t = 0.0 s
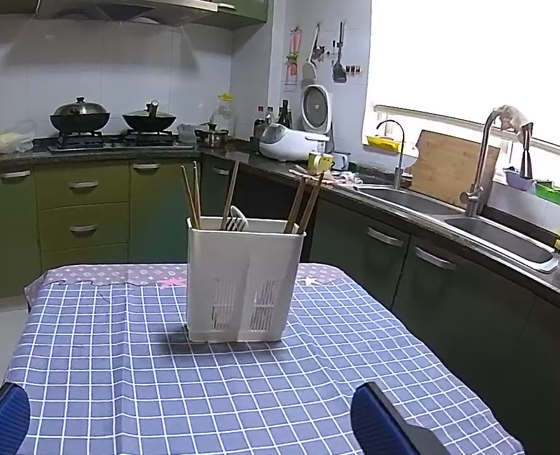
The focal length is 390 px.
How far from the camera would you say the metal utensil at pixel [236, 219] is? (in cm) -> 51.2
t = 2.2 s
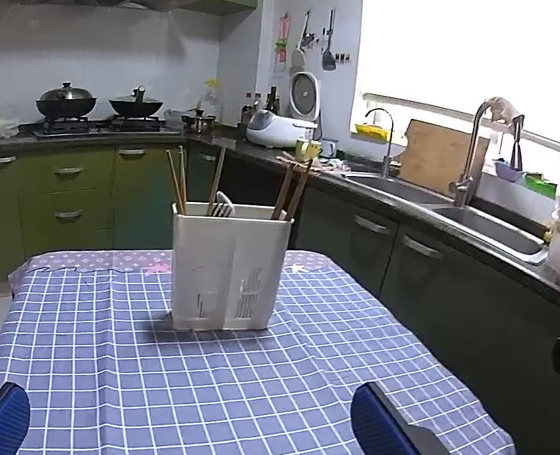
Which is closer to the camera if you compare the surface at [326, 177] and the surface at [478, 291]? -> surface at [478, 291]
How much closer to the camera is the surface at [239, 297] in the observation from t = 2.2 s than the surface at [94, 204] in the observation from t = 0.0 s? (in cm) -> 125.3
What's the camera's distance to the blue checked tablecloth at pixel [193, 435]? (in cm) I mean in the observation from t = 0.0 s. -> 33.6
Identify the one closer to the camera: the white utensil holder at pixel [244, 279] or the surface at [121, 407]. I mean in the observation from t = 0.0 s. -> surface at [121, 407]
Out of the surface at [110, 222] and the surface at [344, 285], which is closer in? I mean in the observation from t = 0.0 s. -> surface at [344, 285]
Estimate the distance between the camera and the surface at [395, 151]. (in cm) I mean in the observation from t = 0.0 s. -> 174.5
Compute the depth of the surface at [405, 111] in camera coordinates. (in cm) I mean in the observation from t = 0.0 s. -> 173.2
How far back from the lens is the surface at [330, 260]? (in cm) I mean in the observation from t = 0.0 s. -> 135.4
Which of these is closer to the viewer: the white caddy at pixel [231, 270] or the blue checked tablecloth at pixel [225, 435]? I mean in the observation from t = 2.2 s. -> blue checked tablecloth
